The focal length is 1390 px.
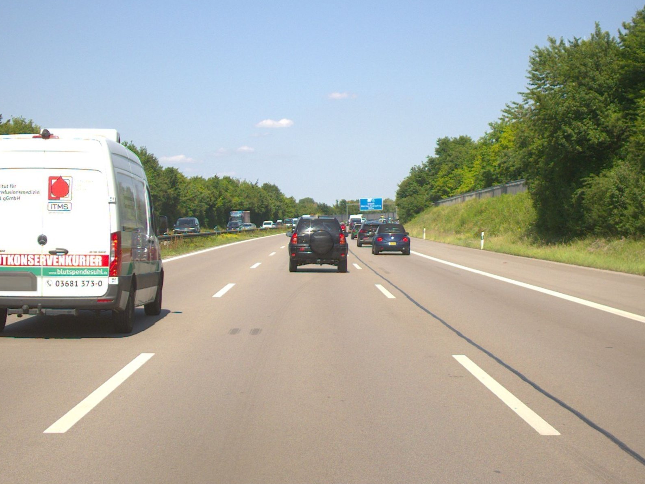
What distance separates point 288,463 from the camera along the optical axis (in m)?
8.66

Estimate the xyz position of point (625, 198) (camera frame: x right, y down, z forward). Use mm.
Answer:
(13112, -1883, 60268)

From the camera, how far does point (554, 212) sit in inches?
3086

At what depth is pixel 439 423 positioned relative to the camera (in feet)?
34.2

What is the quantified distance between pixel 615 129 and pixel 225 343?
49712 mm

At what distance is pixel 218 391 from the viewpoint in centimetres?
1242

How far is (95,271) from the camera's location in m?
16.0

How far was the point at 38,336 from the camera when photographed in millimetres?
17869

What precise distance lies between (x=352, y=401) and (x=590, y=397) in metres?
2.08

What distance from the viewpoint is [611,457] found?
9.04 m

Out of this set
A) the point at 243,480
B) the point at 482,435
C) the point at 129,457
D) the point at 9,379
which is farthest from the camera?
the point at 9,379

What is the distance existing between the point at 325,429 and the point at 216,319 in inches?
440

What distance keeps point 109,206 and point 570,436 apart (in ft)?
25.0

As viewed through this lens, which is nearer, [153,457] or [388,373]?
[153,457]

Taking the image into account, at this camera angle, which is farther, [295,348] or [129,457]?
[295,348]

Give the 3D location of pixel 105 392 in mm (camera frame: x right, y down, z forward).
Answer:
(-1905, 1307, 12192)

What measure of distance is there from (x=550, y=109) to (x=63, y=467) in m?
61.8

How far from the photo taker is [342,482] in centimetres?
823

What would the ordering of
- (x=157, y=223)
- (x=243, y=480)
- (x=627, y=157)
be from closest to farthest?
1. (x=243, y=480)
2. (x=157, y=223)
3. (x=627, y=157)

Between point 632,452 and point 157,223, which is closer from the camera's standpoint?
point 632,452

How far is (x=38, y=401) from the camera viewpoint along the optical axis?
11.6 m

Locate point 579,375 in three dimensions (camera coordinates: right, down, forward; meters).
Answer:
(2.60, 1.34, 14.08)

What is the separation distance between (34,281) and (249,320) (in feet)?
18.3
